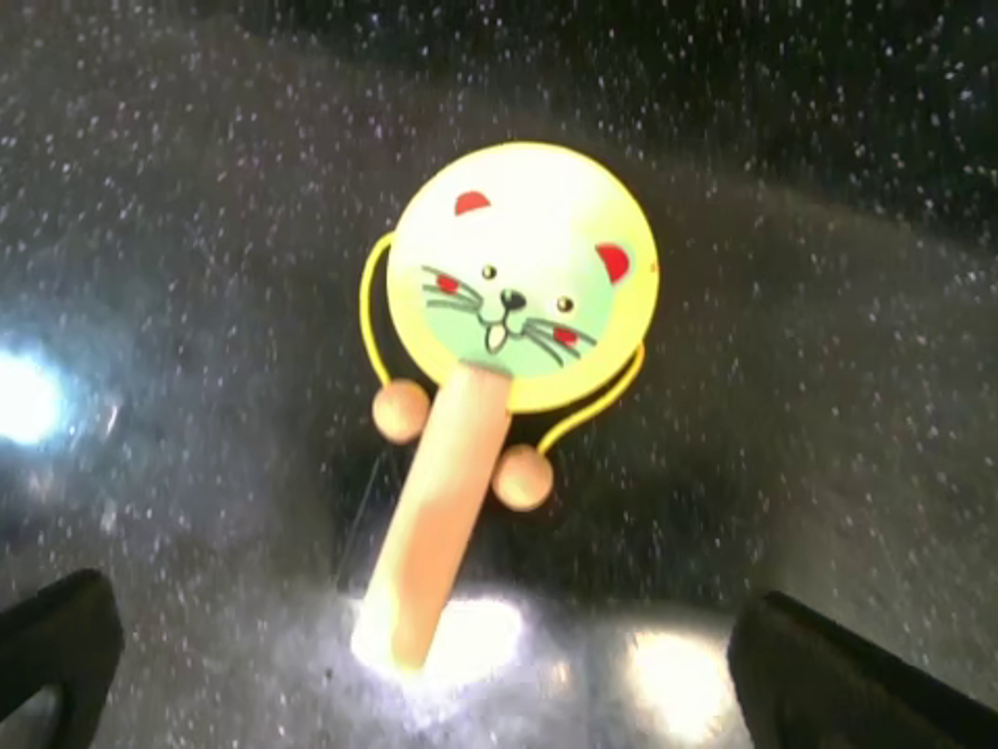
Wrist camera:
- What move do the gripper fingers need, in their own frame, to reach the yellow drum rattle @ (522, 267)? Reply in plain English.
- 15 mm right, 34 mm up and 45 mm forward from the fingertips.
